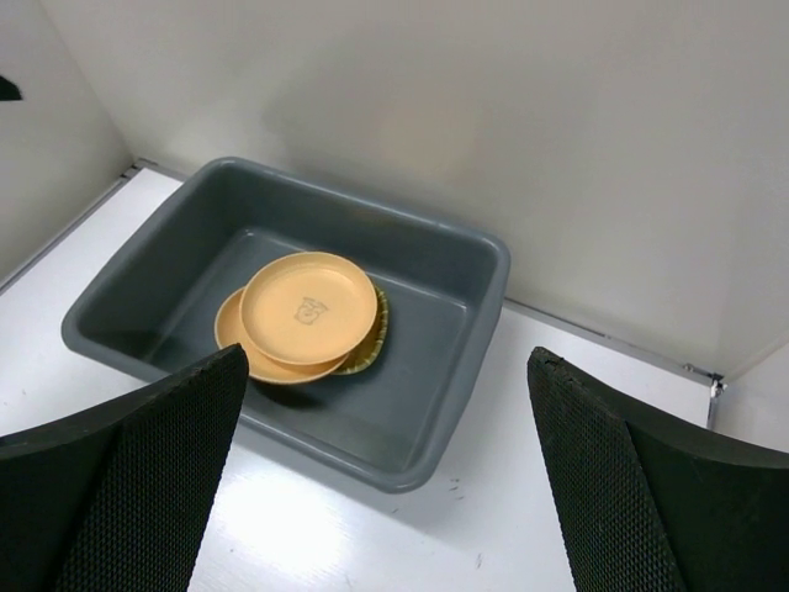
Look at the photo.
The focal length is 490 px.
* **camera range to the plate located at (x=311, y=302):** 74cm
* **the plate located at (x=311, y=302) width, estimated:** 20cm
